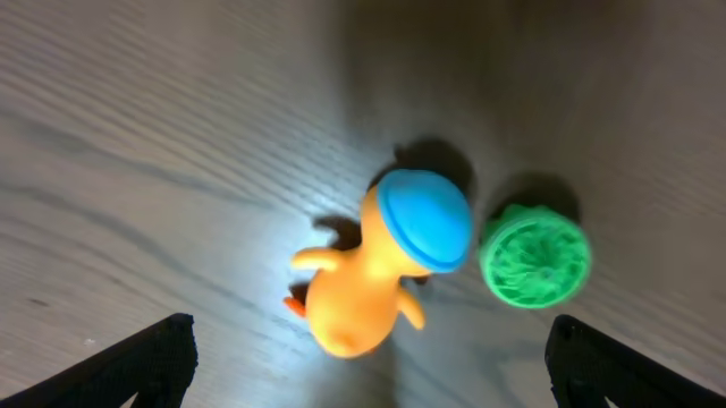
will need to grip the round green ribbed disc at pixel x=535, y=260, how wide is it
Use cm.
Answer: 5.3
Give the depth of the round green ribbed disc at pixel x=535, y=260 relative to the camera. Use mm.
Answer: 182
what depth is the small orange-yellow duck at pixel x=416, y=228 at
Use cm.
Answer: 15.8
